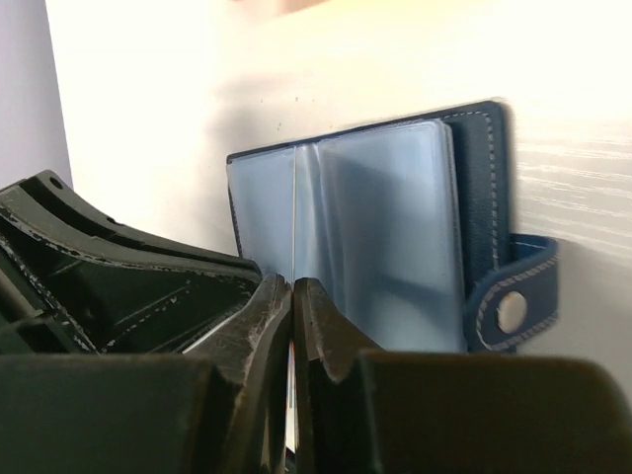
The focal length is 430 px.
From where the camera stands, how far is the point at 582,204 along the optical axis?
0.392ft

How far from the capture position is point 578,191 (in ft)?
0.39

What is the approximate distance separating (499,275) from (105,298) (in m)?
0.16

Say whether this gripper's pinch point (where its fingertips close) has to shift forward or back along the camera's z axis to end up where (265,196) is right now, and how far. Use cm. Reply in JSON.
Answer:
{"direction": "forward", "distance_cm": 7.1}

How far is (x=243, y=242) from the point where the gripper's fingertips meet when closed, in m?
0.10

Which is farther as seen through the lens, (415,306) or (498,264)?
(415,306)

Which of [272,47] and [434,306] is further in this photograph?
[272,47]

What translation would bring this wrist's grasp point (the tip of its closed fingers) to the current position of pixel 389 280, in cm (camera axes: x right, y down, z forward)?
(3.6, -0.1, 1.5)

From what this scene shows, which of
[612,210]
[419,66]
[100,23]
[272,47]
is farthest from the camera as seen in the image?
[100,23]

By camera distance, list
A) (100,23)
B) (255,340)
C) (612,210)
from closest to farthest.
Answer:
1. (255,340)
2. (612,210)
3. (100,23)

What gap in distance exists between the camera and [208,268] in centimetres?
20.0

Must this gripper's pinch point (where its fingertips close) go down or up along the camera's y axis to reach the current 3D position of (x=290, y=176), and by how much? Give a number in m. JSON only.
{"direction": "up", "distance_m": 0.046}

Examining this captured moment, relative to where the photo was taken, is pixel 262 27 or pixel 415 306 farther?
pixel 262 27

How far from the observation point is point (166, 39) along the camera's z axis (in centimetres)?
28.3

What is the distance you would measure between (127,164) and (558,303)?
362 mm

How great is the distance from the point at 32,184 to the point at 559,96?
21.0cm

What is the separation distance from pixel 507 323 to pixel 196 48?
23.6 cm

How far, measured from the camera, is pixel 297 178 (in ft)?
0.65

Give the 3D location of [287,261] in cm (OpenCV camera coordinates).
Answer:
(-1.5, 1.2, 21.7)

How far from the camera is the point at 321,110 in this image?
0.19 meters

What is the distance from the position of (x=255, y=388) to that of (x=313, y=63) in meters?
0.16

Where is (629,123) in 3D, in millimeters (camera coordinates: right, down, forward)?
(78, -28, 108)

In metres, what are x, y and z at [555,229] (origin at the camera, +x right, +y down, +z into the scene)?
(0.070, -0.002, 0.126)

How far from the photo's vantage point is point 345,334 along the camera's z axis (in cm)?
9.1

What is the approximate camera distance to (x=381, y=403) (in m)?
0.04

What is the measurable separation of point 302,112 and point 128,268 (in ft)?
0.34

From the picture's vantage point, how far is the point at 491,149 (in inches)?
5.21
